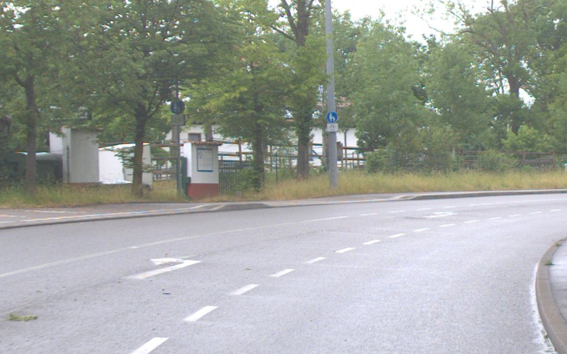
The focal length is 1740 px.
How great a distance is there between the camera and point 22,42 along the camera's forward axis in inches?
1561

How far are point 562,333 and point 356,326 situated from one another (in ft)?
6.00

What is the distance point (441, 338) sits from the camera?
1481cm

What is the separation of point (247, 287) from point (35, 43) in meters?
21.5

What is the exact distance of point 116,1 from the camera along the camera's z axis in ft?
138

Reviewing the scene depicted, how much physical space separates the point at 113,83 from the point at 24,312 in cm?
2693

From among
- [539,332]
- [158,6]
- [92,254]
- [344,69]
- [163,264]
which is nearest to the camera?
[539,332]

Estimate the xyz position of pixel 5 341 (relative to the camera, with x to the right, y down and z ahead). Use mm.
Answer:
(-2155, 1271, 13559)

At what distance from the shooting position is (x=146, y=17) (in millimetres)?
46264

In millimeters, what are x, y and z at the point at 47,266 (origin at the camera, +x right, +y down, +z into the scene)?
(-2874, 1080, 21261)

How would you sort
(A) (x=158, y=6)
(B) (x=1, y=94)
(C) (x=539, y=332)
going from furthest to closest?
(A) (x=158, y=6)
(B) (x=1, y=94)
(C) (x=539, y=332)

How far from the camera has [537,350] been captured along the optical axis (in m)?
13.9

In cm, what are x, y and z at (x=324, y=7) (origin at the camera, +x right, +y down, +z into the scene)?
(158, -647, 6697)

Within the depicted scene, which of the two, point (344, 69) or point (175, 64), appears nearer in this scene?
point (175, 64)

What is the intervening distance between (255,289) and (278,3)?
41.0m

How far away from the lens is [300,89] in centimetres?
5950

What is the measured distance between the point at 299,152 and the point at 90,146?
2180 centimetres

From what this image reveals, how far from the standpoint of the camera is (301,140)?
65.5 meters

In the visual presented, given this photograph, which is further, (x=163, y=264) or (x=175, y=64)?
(x=175, y=64)

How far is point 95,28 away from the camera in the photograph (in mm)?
43132

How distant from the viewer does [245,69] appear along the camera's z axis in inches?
2307

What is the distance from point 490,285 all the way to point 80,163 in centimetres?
3002

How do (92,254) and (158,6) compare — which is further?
(158,6)
